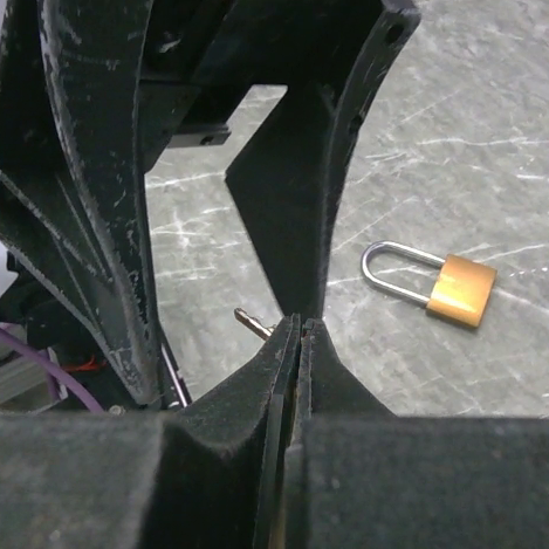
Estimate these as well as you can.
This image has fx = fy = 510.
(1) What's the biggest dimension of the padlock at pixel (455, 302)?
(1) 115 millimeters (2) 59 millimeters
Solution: 1
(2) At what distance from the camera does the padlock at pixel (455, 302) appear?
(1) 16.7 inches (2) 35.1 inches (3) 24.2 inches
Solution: 1
